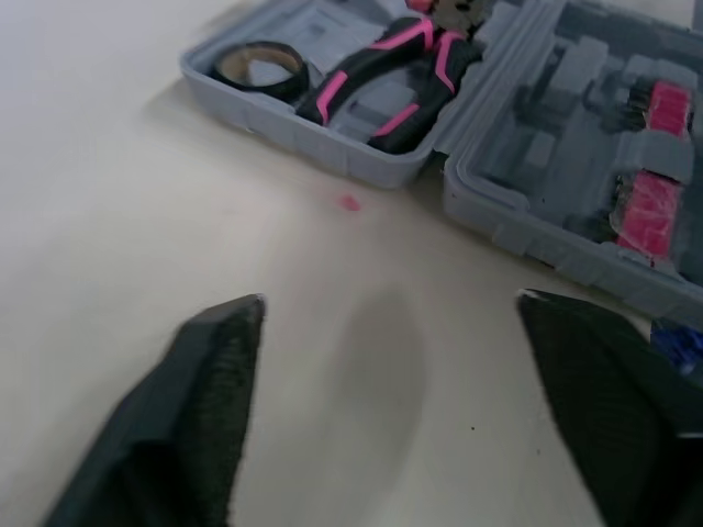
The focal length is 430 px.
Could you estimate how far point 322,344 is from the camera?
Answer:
14.1 cm
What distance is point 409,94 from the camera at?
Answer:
20.7 cm
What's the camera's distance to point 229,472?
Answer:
7.5 cm
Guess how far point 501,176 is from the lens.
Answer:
18.0 cm
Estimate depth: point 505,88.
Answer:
20.3 cm
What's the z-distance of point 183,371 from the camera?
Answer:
6.5 cm
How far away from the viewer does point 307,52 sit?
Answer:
21.5 cm
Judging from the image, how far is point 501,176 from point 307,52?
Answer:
11.6 cm
